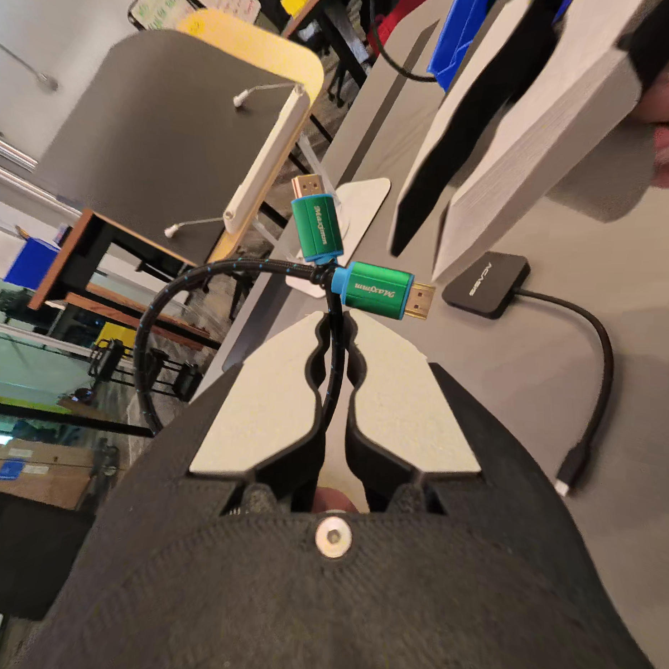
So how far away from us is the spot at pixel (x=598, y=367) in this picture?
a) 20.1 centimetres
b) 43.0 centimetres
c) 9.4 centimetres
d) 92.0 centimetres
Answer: a)
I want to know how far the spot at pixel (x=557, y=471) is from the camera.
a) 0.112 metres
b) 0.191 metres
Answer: b)
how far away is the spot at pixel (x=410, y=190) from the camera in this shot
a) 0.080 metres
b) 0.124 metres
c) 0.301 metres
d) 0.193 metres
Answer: b)
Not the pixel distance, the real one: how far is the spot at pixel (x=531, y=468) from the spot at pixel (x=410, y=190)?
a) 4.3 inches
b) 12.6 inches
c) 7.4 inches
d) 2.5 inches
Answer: a)
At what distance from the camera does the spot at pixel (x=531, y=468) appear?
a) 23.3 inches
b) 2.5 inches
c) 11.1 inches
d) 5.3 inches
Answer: b)
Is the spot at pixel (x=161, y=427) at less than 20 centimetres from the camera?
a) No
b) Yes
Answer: b)
